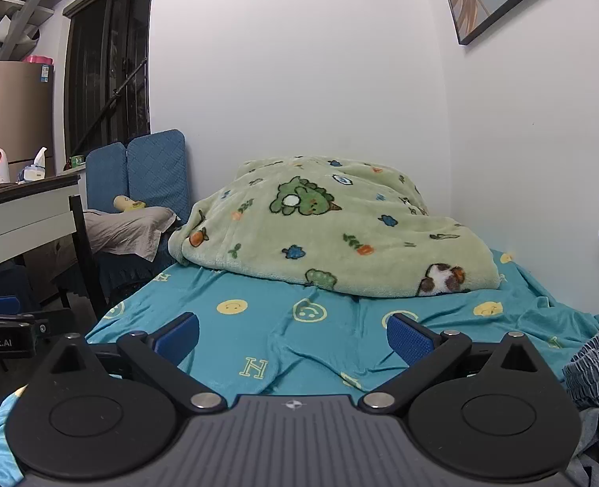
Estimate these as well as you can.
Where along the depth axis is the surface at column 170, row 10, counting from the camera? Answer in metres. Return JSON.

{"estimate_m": 1.101}

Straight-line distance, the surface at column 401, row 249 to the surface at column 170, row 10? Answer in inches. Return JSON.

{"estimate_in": 64.5}

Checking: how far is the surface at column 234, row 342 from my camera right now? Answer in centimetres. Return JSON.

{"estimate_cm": 46.0}

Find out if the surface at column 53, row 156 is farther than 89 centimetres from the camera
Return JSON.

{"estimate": true}

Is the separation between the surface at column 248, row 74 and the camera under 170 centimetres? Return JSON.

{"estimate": true}

